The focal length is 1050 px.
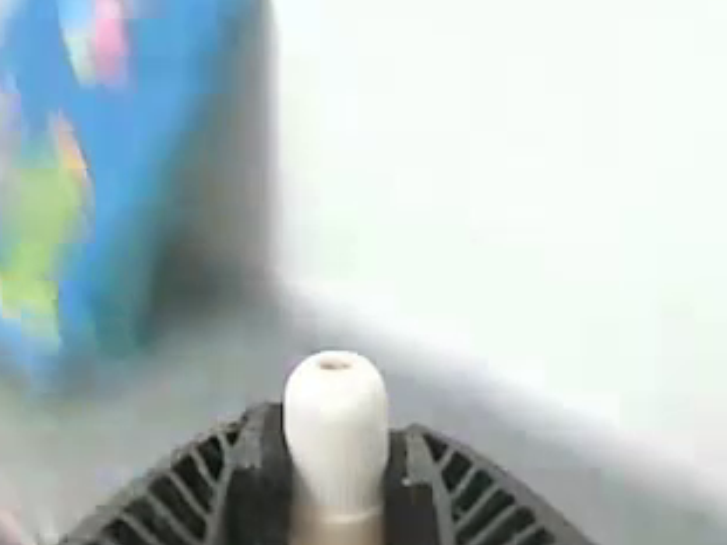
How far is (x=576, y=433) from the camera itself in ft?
1.947

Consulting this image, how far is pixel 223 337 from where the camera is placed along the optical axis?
69.1 cm

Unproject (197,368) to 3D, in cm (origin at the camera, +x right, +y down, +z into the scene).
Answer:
(-10.3, 5.9, 66.2)

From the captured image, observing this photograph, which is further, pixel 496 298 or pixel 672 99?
pixel 496 298

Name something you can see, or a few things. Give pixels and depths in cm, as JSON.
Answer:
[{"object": "pale pen", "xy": [337, 431], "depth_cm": 11.8}]

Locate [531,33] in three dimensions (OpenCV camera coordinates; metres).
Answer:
(0.088, -0.125, 0.546)

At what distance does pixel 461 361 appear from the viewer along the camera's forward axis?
0.658 metres

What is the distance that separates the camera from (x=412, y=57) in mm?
598

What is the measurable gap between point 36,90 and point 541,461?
0.416m

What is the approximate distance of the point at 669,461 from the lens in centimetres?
57.0

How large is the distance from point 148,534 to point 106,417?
533mm

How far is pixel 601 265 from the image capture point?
0.576 metres

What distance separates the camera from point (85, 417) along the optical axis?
0.621 m

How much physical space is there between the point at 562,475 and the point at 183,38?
347 mm

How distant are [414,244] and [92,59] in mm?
246

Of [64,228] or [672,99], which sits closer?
[672,99]

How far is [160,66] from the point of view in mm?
664
